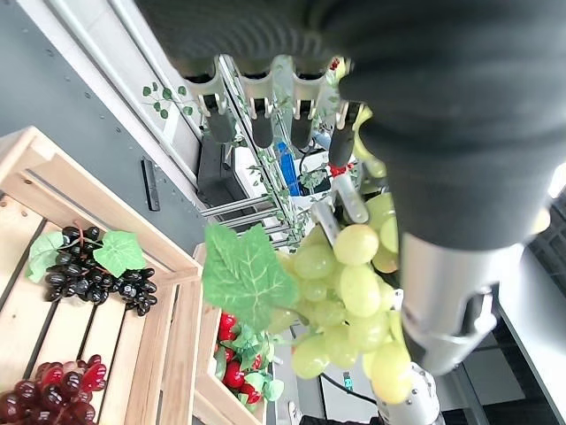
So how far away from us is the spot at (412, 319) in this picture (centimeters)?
8.7 cm
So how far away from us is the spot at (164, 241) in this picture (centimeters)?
45.0 cm
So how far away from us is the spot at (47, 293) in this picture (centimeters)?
34.1 cm
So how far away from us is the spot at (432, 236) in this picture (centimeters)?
6.7 cm
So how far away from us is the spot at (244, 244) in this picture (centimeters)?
18.9 cm
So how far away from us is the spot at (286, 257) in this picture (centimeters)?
18.6 cm
